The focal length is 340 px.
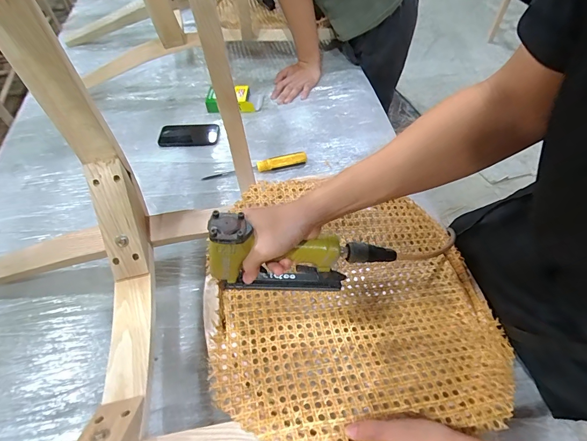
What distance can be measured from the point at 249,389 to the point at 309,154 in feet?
1.763

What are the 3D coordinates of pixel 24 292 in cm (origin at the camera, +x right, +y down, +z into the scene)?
(-48.5, 12.9, 61.2)

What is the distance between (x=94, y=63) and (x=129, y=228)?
3.030 ft

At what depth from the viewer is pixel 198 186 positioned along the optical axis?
0.762m

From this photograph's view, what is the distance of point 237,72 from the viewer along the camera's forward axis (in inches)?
39.46

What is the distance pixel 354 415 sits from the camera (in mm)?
398

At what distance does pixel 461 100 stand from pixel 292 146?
50.1 centimetres

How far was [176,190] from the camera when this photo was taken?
75.7 cm

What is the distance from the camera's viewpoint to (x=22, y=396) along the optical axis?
50.6 centimetres

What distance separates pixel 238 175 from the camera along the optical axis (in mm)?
582

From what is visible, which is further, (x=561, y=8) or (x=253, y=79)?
(x=253, y=79)

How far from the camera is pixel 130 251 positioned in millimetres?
516

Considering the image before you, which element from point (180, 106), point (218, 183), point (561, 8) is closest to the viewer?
point (561, 8)

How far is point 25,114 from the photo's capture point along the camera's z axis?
935 millimetres

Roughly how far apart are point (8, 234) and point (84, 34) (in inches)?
30.63

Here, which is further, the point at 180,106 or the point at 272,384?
the point at 180,106

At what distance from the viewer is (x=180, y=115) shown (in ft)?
3.004

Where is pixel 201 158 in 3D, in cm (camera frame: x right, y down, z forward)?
(-22.0, -14.9, 81.3)

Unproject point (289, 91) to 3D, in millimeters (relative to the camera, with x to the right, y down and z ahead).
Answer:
(-12, -361, 949)

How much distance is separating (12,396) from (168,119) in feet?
2.197

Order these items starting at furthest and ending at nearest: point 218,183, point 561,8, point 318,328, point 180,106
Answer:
1. point 180,106
2. point 218,183
3. point 318,328
4. point 561,8

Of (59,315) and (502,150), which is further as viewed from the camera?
(59,315)

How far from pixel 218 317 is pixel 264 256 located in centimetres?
14.4
